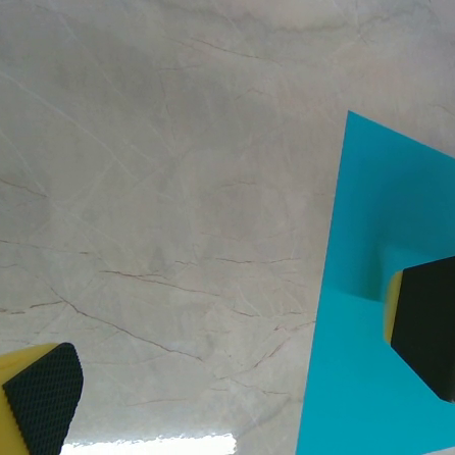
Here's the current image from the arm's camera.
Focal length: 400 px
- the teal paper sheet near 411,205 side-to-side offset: right: 8.4cm
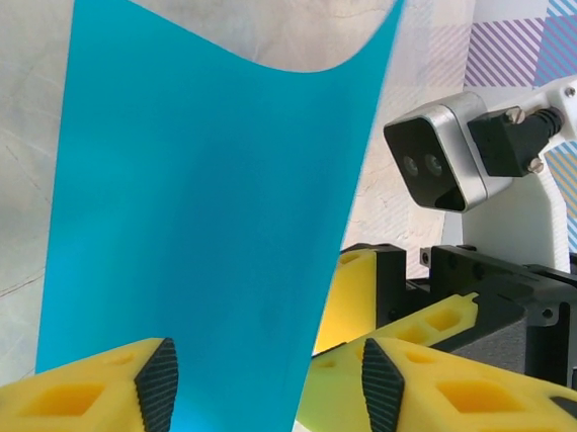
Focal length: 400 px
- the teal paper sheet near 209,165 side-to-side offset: left: 2.4cm
